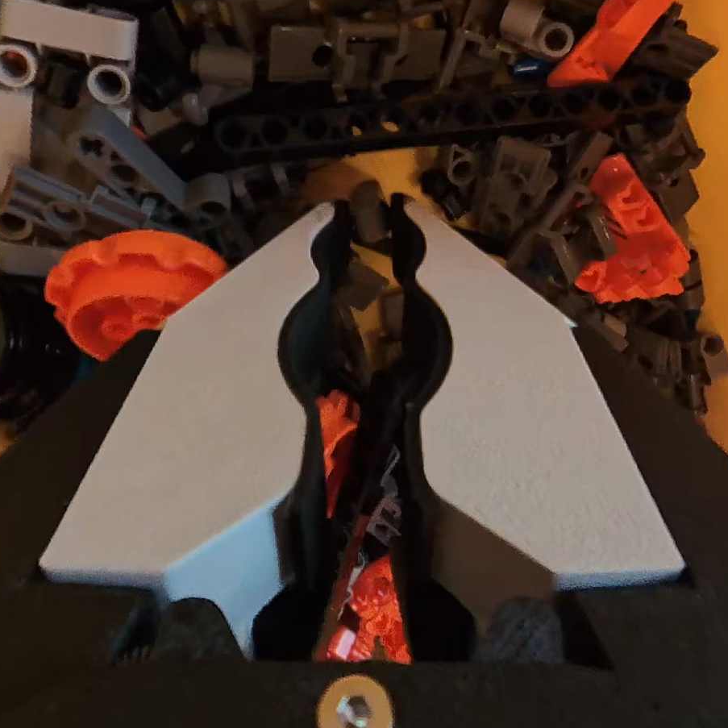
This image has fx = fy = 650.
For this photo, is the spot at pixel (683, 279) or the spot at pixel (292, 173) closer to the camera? the spot at pixel (292, 173)
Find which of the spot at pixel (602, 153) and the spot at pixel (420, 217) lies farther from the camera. the spot at pixel (602, 153)
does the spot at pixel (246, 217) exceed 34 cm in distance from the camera nope
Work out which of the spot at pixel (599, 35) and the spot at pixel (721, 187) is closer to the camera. the spot at pixel (599, 35)
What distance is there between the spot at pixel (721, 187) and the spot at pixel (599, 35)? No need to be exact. 5 cm
